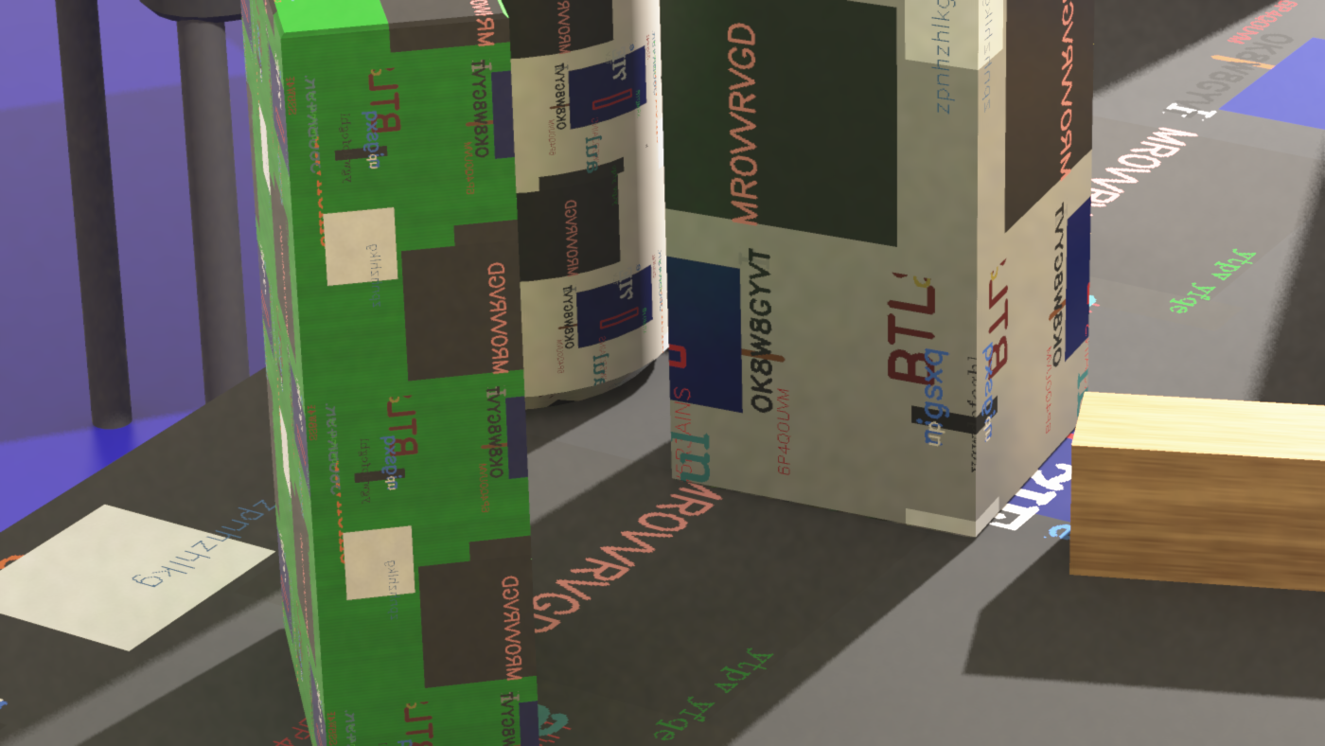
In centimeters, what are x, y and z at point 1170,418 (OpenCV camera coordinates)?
(10.9, 1.0, 94.5)

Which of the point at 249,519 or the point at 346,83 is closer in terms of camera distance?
the point at 346,83

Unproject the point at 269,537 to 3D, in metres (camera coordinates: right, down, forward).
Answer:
(-0.087, 0.036, 0.973)

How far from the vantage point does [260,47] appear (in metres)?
0.837

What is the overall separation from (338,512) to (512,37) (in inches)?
7.35

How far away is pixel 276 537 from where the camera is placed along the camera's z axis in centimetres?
97.3

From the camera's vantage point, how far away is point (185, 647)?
92.8 cm

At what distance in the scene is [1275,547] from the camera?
3.071 ft

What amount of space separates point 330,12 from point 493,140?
0.038 metres

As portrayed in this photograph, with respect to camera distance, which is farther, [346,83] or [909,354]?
[909,354]

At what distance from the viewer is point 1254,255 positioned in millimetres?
1100

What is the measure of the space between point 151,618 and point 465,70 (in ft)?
0.632

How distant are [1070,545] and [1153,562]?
18 mm

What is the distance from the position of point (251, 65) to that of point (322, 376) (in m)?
0.079

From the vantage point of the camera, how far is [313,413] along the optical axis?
2.691 feet

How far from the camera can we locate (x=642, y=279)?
1.026m

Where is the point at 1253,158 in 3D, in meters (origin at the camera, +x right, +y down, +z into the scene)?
(0.155, -0.056, 1.157)

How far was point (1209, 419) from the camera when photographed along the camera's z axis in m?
0.944

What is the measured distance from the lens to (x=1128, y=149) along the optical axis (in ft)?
3.824

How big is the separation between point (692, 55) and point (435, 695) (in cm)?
17.0
